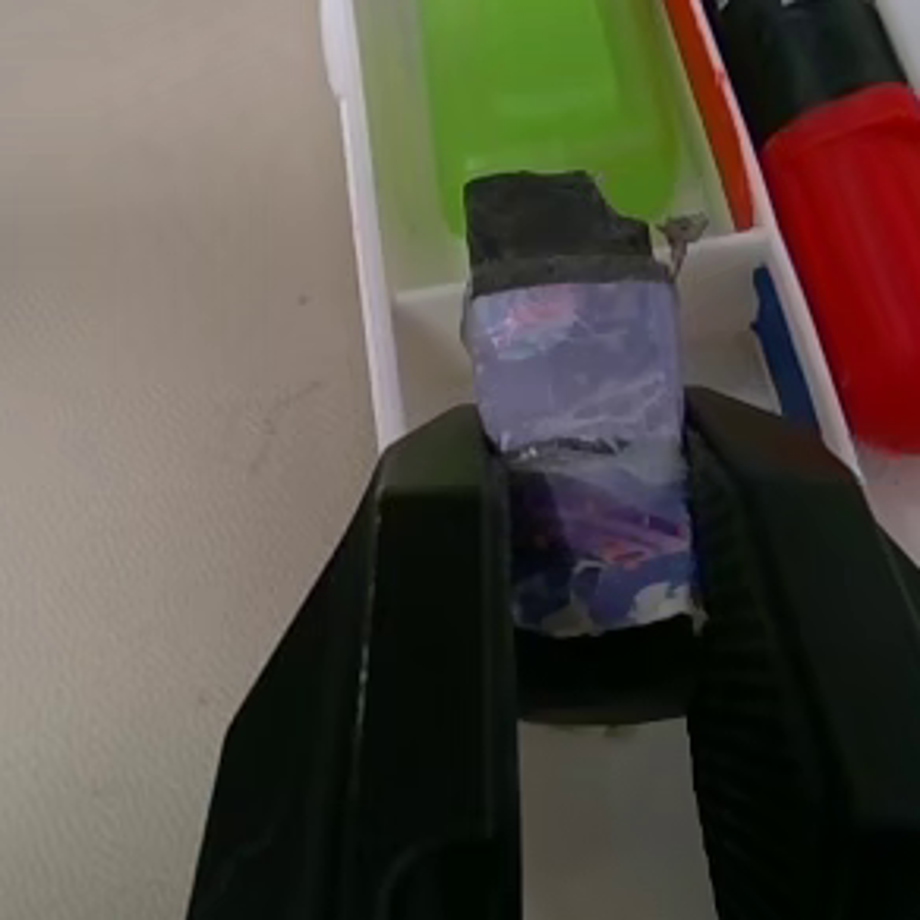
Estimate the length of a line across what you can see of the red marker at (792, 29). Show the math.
Actual size ≈ 1.6 cm
Edges: (721, 55), (870, 3)
Size in pixels = √((870 − 721)² + (55 − 3)²) = 158 px
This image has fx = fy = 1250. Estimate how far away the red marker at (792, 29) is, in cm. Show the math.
Distance from the camera = focal length × actual size / size in pixels = 1250 × 1.6 / 158 = 12.7 cm
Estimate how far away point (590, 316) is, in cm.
9.1
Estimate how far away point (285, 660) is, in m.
0.071
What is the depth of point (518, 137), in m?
0.132
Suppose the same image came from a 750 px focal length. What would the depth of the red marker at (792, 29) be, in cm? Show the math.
Distance from the camera = focal length × actual size / size in pixels = 750 × 1.6 / 158 = 7.6 cm
